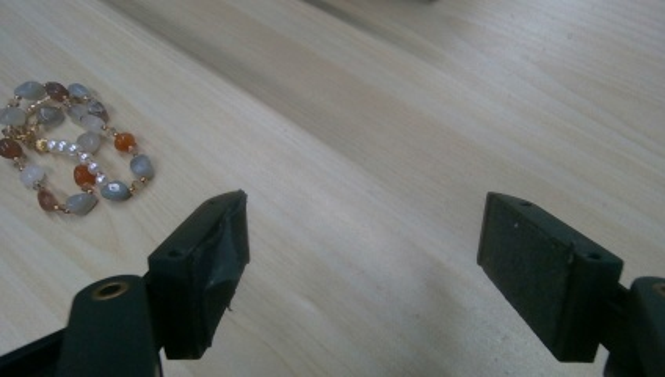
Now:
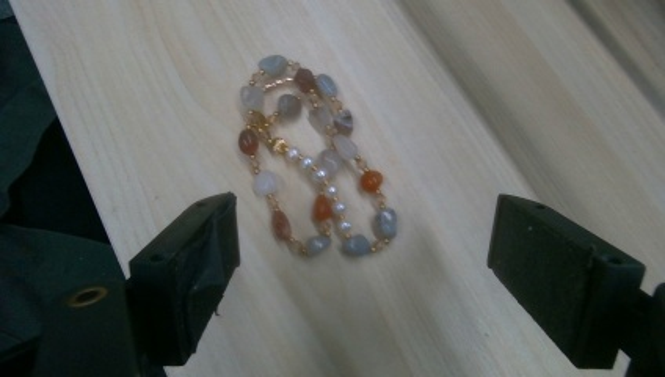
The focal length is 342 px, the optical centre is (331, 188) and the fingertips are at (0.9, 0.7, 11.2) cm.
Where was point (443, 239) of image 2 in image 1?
[198, 164]
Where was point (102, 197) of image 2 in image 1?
out of view
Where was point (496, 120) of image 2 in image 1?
[231, 71]
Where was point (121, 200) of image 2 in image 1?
out of view
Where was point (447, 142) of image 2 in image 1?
[192, 97]
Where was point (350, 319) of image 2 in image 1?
[123, 252]
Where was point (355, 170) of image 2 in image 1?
[110, 139]
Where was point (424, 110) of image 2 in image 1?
[169, 83]
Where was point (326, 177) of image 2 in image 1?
[80, 150]
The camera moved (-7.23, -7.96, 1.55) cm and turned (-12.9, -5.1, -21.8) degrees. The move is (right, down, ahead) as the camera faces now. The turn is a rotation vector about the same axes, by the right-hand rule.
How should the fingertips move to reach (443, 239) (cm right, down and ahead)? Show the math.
In image 1: (198, 164)
Lens distortion: small
Corrected for the turn = (198, 164) rotated by (12.9, 5.1, 21.8) degrees = (258, 43)
Parallax in y = 43 - 239 = -196 px
Pixels from centre = 43 - 188 = -145 px
Depth = (focal length × move down - pixels from centre × move ahead) / parallax = (342 × (-7.96) - (-145) × 1.55) / (-196) = (-2722.32 - (-224.75)) / (-196) = -2497.57 / (-196) = 12.7 cm
Right of the camera = (x - centre x) × depth / focal length = (443 - 331) × 12.7 / 342 = 4.2 cm
Down from the camera = (y - centre y) × depth / focal length = (239 - 188) × 12.7 / 342 = 1.9 cm
Offset = (right, down, depth) - fingertips = (4.2, 1.9, 12.7) - (0.9, 0.7, 11.2) = (3.3, 1.2, 1.5) cm
Between the fingers? maybe
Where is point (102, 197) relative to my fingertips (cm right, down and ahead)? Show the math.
In image 1: out of view, so can't triangulate
Estimated depth ≈ 12.5 cm
Right of the camera = (x - centre x) × depth / focal length = (102 - 331) × 12.5 / 342 = -8.4 cm
Down from the camera = (y - centre y) × depth / focal length = (197 - 188) × 12.5 / 342 = 0.3 cm
Offset = (right, down, depth) - fingertips = (-8.4, 0.3, 12.5) - (0.9, 0.7, 11.2) = (-9.3, -0.4, 1.3) cm
Between the fingers? no
